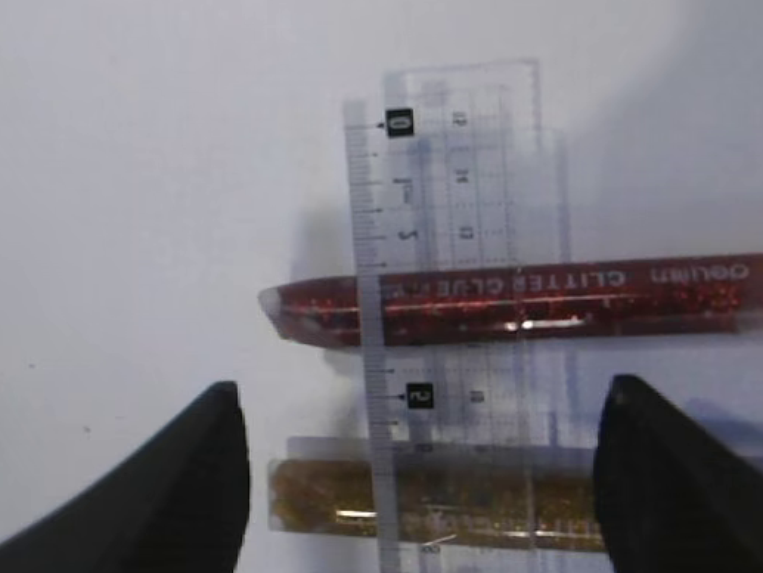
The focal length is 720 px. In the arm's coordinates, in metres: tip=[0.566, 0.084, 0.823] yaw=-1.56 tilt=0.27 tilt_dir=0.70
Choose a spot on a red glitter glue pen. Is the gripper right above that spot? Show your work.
Red glitter glue pen: pixel (571, 297)
Going straight down, the gripper lands at: (432, 360)
Gap right in the image ≈ 0.025 m
Gap up in the image ≈ 0.013 m
Image right, in the arm's axes = (cos(yaw), sin(yaw)) = (cos(-1.56), sin(-1.56)) = (0.011, -1.000)
Image up, in the arm's axes = (-sin(yaw), cos(yaw)) = (1.000, 0.011)
Move = gap right · image right + gap up · image up = 0.025 · (0.011, -1.000) + 0.013 · (1.000, 0.011) = (0.013, -0.025) m
New position = tip + move = (0.566, 0.084) + (0.013, -0.025) = (0.579, 0.059) m
Distance to move = √(0.013² + (-0.025)²) = 0.028 m
Lined up (within 0.02 m)? 0.028 ≥ 0.02, so no
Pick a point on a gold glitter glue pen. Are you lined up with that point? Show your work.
Gold glitter glue pen: pixel (511, 505)
Going straight down, the gripper lands at: (432, 360)
Gap right in the image ≈ 0.016 m
Gap up in the image ≈ -0.028 m
Image right, in the arm's axes = (cos(yaw), sin(yaw)) = (cos(-1.56), sin(-1.56)) = (0.011, -1.000)
Image up, in the arm's axes = (-sin(yaw), cos(yaw)) = (1.000, 0.011)
Move = gap right · image right + gap up · image up = 0.016 · (0.011, -1.000) + (-0.028) · (1.000, 0.011) = (-0.028, -0.016) m
New position = tip + move = (0.566, 0.084) + (-0.028, -0.016) = (0.538, 0.068) m
Distance to move = √((-0.028)² + (-0.016)²) = 0.032 m
Lined up (within 0.02 m)? 0.032 ≥ 0.02, so no
